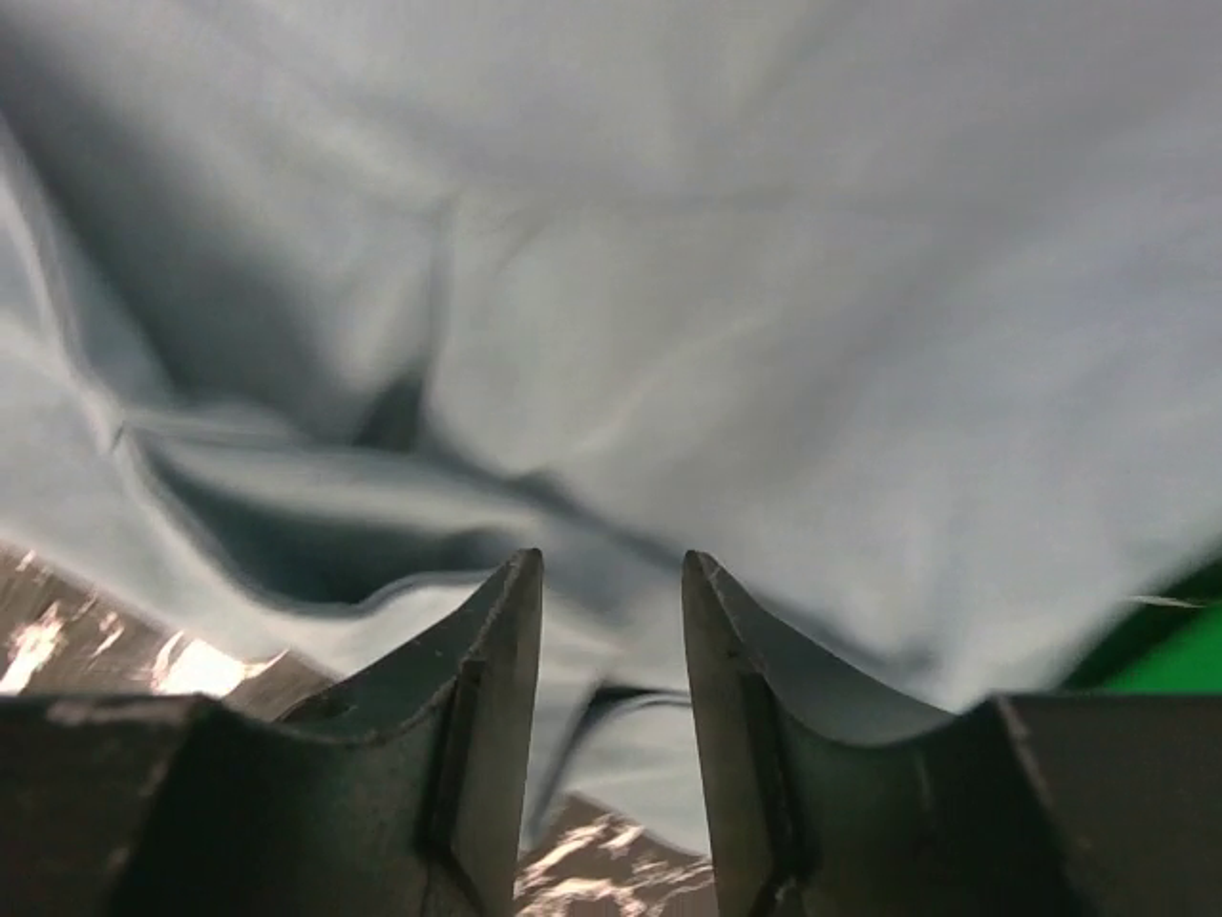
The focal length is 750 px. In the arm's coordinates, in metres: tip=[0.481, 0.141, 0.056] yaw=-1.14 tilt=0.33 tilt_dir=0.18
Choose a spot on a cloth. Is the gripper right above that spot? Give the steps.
Cloth: pixel (829, 295)
Going straight down, the gripper lands at: (597, 467)
Offset right in the picture: about 0.051 m
Offset up in the picture: about 0.041 m
Picture right, in the arm's axes = (cos(yaw), sin(yaw)) = (cos(-1.14), sin(-1.14)) = (0.418, -0.909)
Picture up, in the arm's axes = (-sin(yaw), cos(yaw)) = (0.909, 0.418)
Move = offset right * picture right + offset up * picture up = 0.051 * (0.418, -0.909) + 0.041 * (0.909, 0.418) = (0.059, -0.029) m
Goal = tip + move = (0.481, 0.141) + (0.059, -0.029) = (0.540, 0.112) m
Length of the move = sqrt(0.059^2 + (-0.029)^2) = 0.066 m
Lined up (within 0.02 m)? 0.066 >= 0.02, so no
